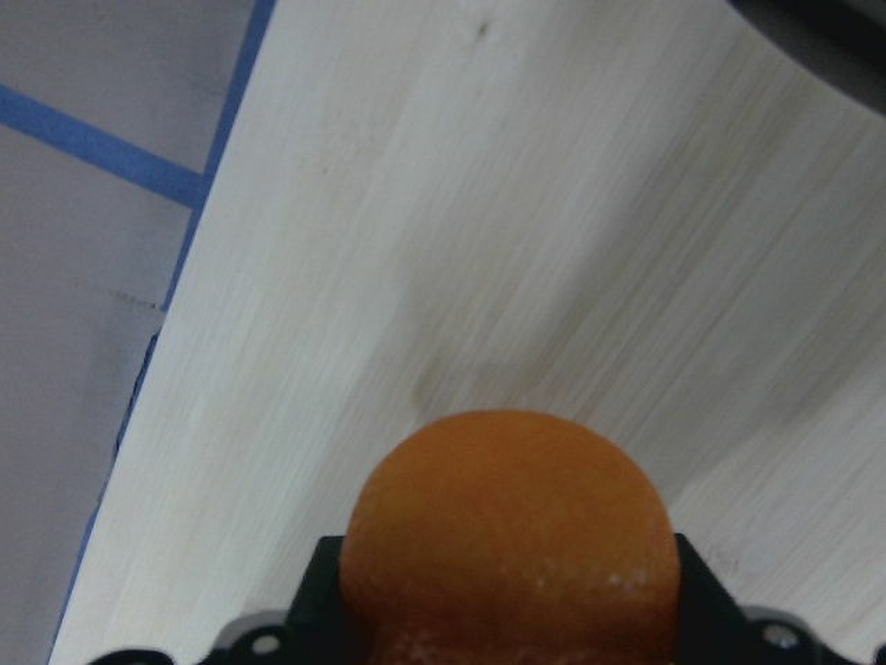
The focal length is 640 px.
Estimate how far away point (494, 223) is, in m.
0.179
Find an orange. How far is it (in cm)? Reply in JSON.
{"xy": [508, 539], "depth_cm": 11.3}
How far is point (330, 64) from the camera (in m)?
0.172
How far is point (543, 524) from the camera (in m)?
0.115
